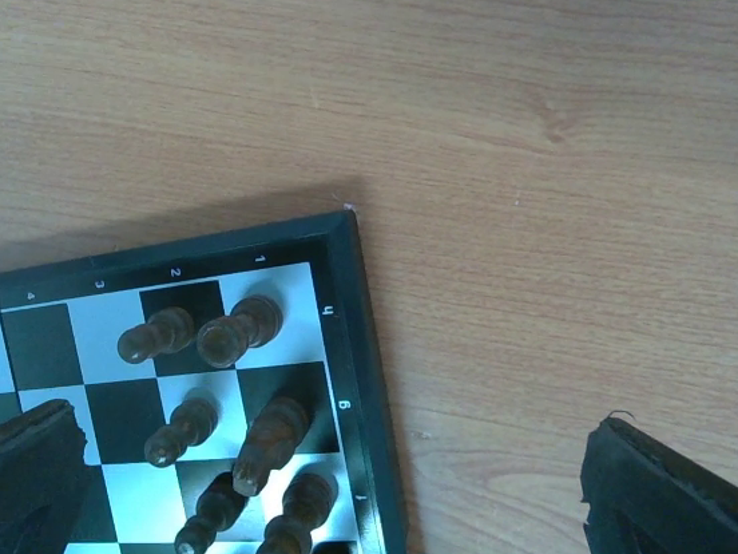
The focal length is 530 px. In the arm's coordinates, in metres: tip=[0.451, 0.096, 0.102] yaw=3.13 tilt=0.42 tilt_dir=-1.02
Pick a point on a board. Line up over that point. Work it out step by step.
Board: pixel (3, 343)
Spot straight below the gripper: (399, 330)
Gap right in the picture ≈ -0.151 m
Gap up in the picture ≈ -0.011 m
Picture right, in the arm's axes = (cos(yaw), sin(yaw)) = (cos(3.13), sin(3.13)) = (-1.000, 0.012)
Picture up, in the arm's axes = (-sin(yaw), cos(yaw)) = (-0.012, -1.000)
Move = gap right · picture right + gap up · picture up = -0.151 · (-1.000, 0.012) + (-0.011) · (-0.012, -1.000) = (0.151, 0.009) m
Target = tip + move = (0.451, 0.096) + (0.151, 0.009) = (0.602, 0.105) m
Distance to move = √(0.151² + 0.009²) = 0.151 m
Already lined up (within 0.02 m)? 0.151 ≥ 0.02, so no
